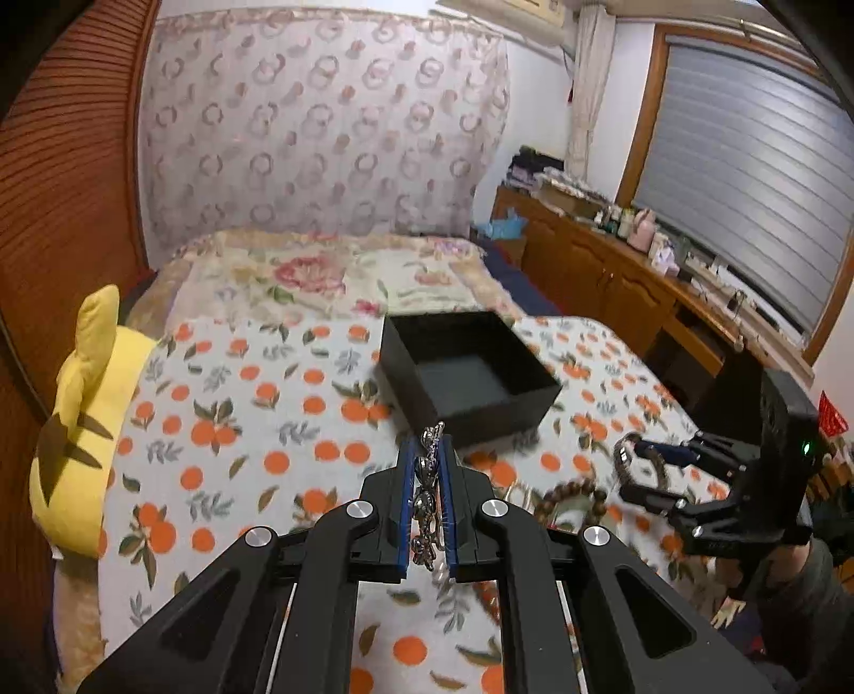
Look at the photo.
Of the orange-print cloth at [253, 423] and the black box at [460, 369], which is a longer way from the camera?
the black box

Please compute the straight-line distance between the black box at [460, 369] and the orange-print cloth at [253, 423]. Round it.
22 cm

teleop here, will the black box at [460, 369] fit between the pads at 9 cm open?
no

